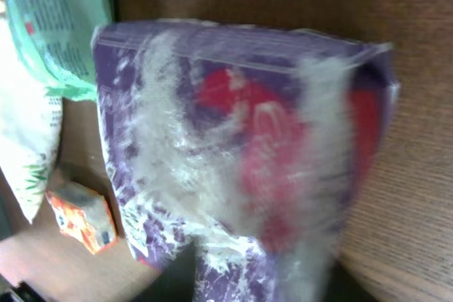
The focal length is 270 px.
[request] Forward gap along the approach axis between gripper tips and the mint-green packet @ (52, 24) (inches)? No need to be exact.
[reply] About 4 inches along the axis.
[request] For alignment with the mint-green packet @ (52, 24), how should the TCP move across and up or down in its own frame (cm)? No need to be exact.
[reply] You'd move 11 centimeters to the left and 7 centimeters up.
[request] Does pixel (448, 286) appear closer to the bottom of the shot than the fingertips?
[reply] Yes.
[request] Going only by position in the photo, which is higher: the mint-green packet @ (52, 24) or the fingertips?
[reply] In the photo, the mint-green packet @ (52, 24) appears higher than the fingertips.
